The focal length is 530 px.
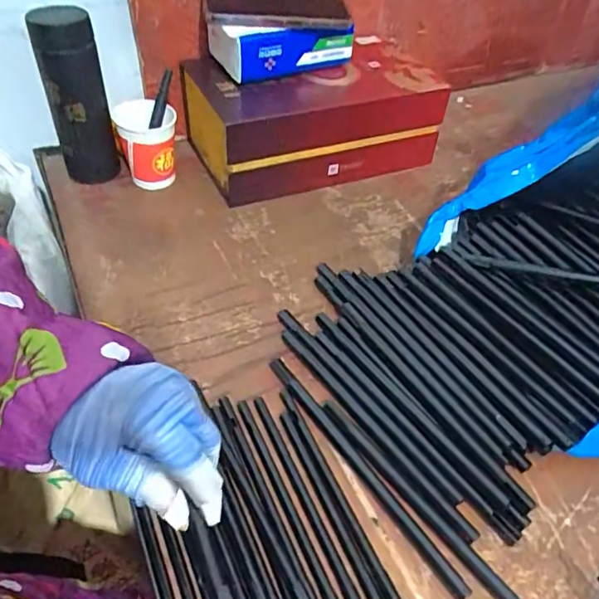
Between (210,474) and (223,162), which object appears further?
(223,162)

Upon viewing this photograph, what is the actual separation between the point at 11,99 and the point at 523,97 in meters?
0.784

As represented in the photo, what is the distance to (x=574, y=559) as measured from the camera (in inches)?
14.70

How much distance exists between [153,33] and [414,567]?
60.7 centimetres

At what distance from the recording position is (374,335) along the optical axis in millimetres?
482

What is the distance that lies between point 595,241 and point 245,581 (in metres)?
0.411

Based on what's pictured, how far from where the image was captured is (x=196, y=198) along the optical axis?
648mm

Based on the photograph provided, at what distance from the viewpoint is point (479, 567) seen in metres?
0.363

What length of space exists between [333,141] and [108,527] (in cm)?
56.6

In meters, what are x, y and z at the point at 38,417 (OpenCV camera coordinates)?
(-0.137, 0.062, 0.276)

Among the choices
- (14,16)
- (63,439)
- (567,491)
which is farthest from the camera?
(14,16)

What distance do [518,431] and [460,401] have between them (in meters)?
0.049

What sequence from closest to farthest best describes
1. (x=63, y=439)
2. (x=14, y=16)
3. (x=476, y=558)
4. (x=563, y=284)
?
(x=63, y=439) → (x=476, y=558) → (x=563, y=284) → (x=14, y=16)

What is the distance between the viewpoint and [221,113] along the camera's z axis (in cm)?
56.7

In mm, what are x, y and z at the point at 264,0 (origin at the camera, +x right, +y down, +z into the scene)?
(-39, -328, 577)

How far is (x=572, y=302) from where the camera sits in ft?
1.539

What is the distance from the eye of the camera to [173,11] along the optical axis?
1.930ft

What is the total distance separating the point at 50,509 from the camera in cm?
58.9

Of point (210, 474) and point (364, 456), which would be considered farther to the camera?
point (364, 456)

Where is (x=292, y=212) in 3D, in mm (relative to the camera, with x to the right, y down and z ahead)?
(-9, -105, 638)

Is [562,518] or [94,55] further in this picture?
[94,55]

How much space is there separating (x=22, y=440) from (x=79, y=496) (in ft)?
1.395

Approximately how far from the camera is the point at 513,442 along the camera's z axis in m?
0.414
